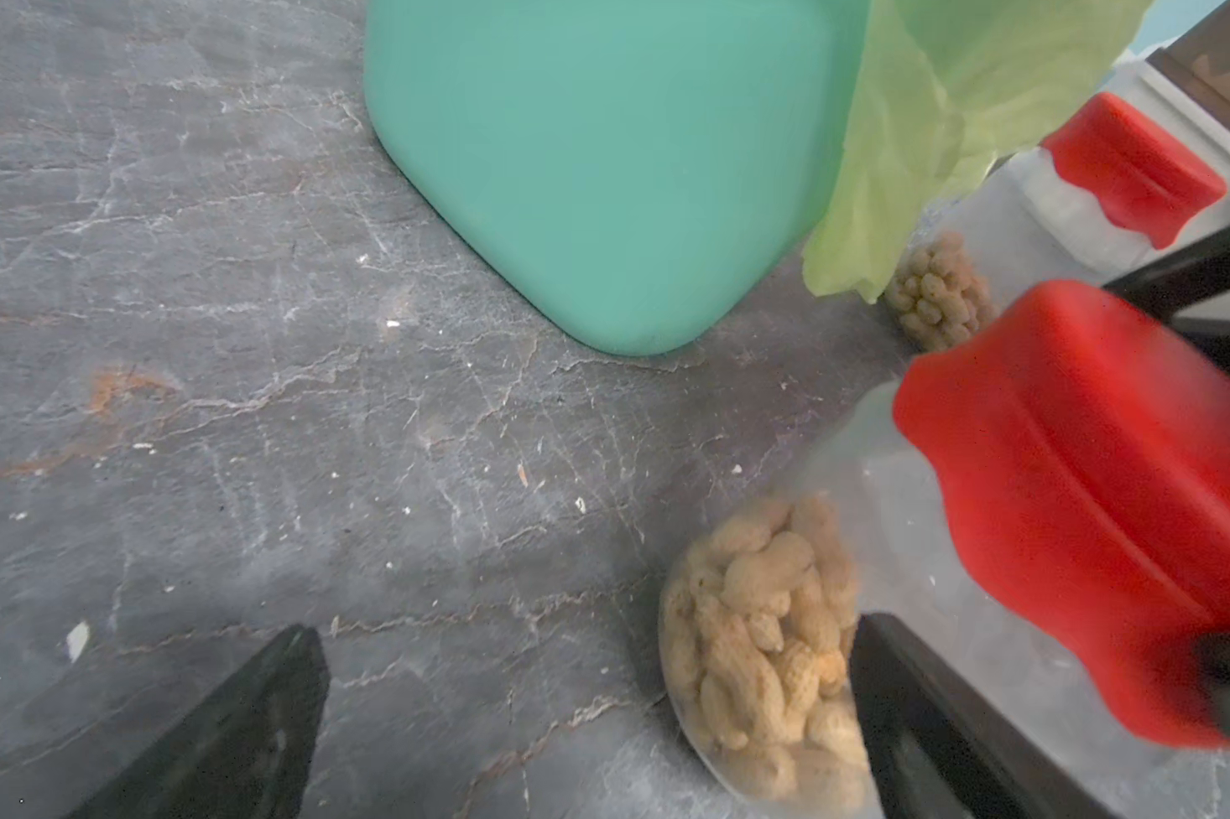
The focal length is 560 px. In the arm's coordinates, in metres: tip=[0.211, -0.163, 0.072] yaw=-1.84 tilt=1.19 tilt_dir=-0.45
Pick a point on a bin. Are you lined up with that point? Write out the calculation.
Bin: at (596, 116)
Where the gripper would land if lowered straight down: (475, 716)
Error right in the image: about -0.006 m (as if seen from straight overhead; perspective puts the point's pixel right of the landing spot)
Error up in the image: about 0.122 m
Image right, in the arm's axes = (cos(yaw), sin(yaw)) = (cos(-1.84), sin(-1.84)) = (-0.266, -0.964)
Image up, in the arm's axes = (-sin(yaw), cos(yaw)) = (0.964, -0.266)
Move = error right * image right + error up * image up = -0.006 * (-0.266, -0.964) + 0.122 * (0.964, -0.266) = (0.119, -0.027) m
Target = tip + move = (0.211, -0.163) + (0.119, -0.027) = (0.330, -0.190) m
Distance to move = sqrt(0.119^2 + (-0.027)^2) = 0.122 m
Lined up (within 0.02 m)? 0.122 >= 0.02, so no
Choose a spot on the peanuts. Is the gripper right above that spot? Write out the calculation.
Peanuts: at (759, 665)
Where the gripper would land if lowered straight down: (475, 716)
Error right in the image: about 0.051 m
Error up in the image: about 0.007 m
Image right, in the arm's axes = (cos(yaw), sin(yaw)) = (cos(-1.84), sin(-1.84)) = (-0.266, -0.964)
Image up, in the arm's axes = (-sin(yaw), cos(yaw)) = (0.964, -0.266)
Move = error right * image right + error up * image up = 0.051 * (-0.266, -0.964) + 0.007 * (0.964, -0.266) = (-0.007, -0.051) m
Target = tip + move = (0.211, -0.163) + (-0.007, -0.051) = (0.204, -0.214) m
Distance to move = sqrt((-0.007)^2 + (-0.051)^2) = 0.051 m
Lined up (within 0.02 m)? 0.051 >= 0.02, so no
